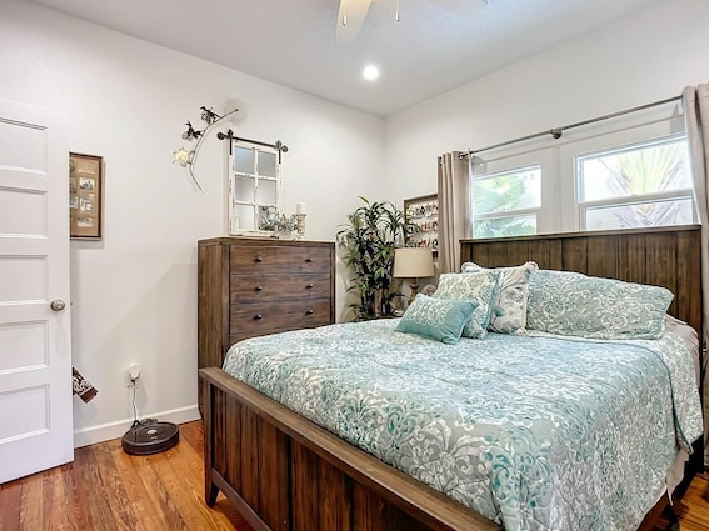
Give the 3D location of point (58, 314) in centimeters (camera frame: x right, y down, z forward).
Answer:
(-178, 29, 248)

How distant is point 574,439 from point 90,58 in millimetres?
3526

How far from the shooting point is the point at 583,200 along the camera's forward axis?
116 inches

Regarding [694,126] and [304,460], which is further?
[694,126]

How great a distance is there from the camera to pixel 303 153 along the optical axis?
3.89 meters

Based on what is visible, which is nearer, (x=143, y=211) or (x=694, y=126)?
(x=694, y=126)

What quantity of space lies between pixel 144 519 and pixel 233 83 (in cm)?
314

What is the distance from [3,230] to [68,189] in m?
0.40

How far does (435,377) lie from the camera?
54.3 inches

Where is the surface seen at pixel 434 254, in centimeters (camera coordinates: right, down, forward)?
(80, -11, 397)

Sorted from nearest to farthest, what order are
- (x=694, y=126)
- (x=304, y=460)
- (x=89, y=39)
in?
(x=304, y=460)
(x=694, y=126)
(x=89, y=39)

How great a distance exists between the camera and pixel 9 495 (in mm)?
2168

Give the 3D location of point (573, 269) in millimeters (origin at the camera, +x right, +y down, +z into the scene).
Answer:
(1542, 25, 2771)

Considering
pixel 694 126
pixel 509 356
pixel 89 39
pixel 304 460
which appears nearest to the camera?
pixel 304 460

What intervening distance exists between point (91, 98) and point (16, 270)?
128cm

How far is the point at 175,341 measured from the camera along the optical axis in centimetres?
319

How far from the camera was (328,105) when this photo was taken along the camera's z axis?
408cm

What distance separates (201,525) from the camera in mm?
1874

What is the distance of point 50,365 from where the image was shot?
8.05 feet

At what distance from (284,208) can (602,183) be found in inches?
103

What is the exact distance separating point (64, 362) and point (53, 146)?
1302mm

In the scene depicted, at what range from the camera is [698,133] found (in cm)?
229

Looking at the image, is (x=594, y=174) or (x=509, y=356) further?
(x=594, y=174)
